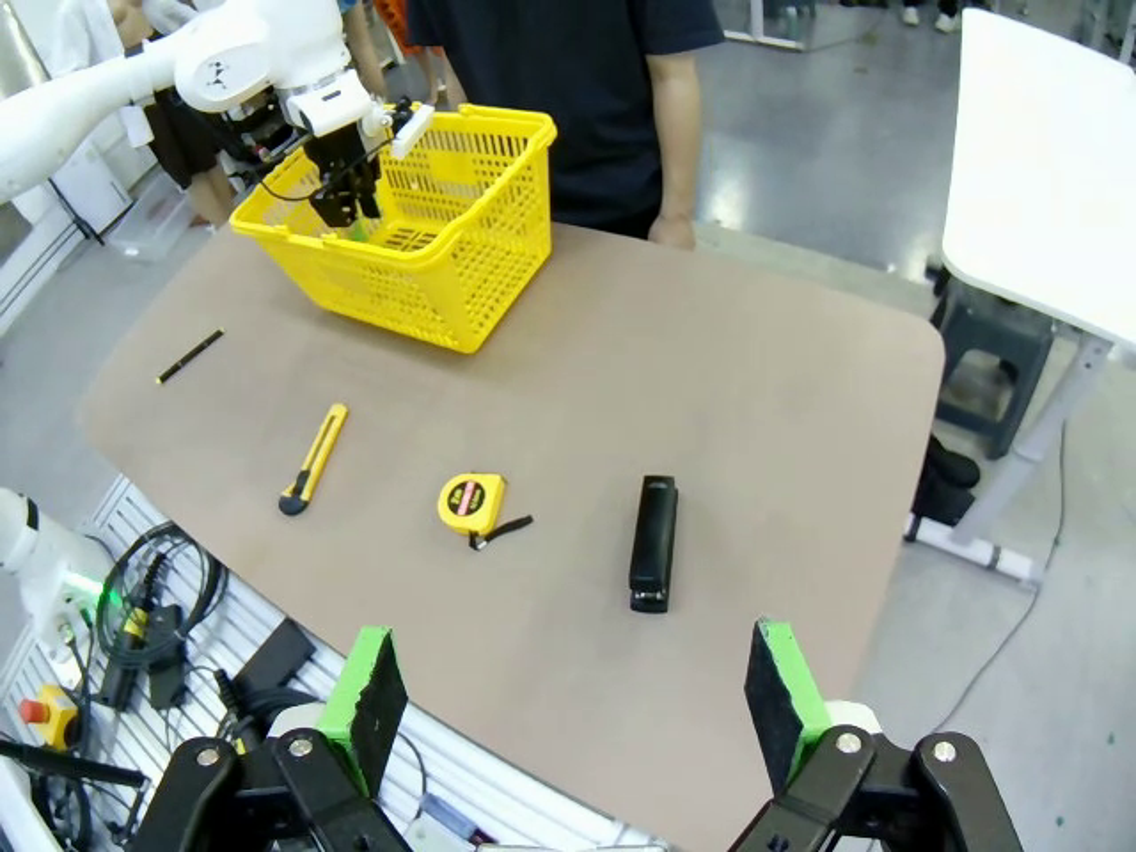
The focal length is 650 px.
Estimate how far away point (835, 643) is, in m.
0.495
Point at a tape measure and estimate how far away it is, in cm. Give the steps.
Location: (471, 497)
Edges: (457, 477), (498, 535)
Apparent span = sqrt((498 - 457)^2 + (535 - 477)^2) = 71 px
Real span: about 7.1 cm
Depth = focal length * real span / apparent span = 650 * 7.1 / 71 = 65.0 cm
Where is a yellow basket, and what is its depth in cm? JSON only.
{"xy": [435, 270], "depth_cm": 58.2}
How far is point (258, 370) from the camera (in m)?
0.806
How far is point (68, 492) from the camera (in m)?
2.012
